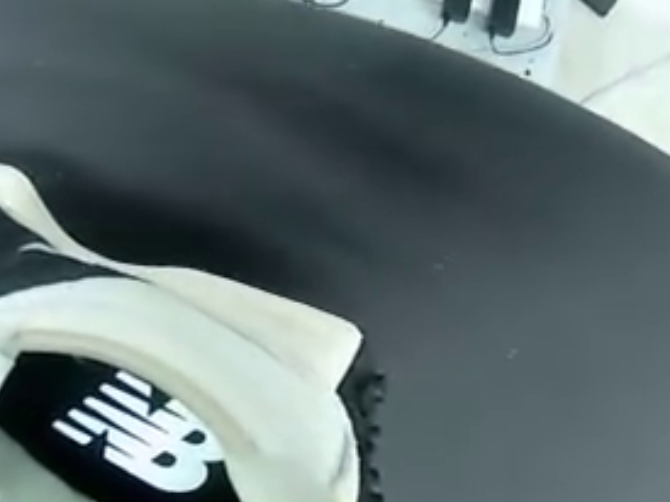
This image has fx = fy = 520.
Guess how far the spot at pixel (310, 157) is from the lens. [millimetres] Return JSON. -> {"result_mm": 234}
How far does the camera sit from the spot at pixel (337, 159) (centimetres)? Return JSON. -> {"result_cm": 23.4}
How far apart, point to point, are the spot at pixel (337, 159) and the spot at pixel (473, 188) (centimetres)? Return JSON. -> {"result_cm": 6.4}
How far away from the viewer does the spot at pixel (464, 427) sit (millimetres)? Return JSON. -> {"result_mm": 244}
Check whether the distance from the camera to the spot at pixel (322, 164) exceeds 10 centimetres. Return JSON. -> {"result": true}
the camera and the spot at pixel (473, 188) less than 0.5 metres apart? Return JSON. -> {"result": true}
